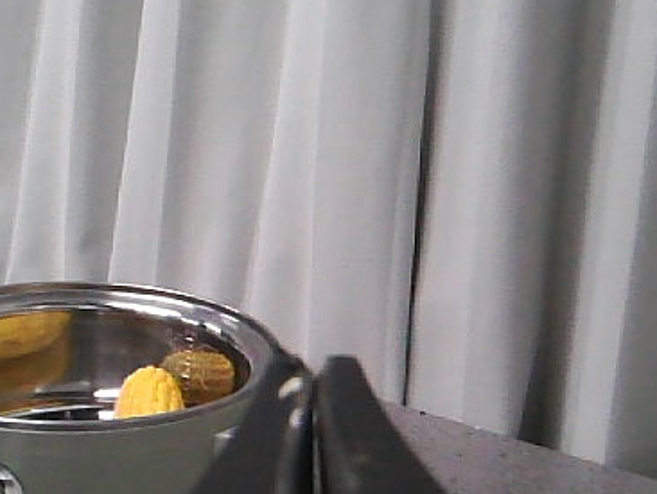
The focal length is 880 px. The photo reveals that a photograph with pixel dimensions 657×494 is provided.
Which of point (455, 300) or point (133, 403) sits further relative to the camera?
point (455, 300)

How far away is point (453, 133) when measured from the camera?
0.807 meters

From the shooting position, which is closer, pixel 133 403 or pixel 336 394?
pixel 336 394

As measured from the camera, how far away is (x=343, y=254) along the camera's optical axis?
85.1cm

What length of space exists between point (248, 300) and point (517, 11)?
16.18 inches

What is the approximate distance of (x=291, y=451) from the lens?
9.1cm

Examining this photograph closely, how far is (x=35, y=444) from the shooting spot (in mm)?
413

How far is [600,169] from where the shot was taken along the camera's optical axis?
76.1cm

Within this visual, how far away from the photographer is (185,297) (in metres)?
0.618

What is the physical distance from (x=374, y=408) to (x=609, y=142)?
70.1cm

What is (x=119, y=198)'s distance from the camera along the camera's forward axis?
999mm

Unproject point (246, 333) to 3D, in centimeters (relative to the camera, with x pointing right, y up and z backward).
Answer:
(-5.3, -5.5, -57.0)

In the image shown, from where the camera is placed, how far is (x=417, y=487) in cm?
8.3

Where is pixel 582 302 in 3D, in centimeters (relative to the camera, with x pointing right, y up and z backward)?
(22.4, -4.8, -78.8)

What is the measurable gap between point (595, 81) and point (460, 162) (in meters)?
0.136

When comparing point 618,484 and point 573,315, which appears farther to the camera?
point 573,315

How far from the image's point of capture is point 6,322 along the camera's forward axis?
1.936 feet

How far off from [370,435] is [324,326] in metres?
0.787

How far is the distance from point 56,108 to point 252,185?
0.904 ft

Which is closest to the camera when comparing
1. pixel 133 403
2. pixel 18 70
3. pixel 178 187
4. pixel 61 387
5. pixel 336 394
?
pixel 336 394

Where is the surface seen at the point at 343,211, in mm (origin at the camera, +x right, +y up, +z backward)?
(15, 35, -842)

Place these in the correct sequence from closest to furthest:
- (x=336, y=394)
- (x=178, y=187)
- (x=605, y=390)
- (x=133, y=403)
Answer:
(x=336, y=394), (x=133, y=403), (x=605, y=390), (x=178, y=187)

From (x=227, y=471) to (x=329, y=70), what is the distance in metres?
0.760
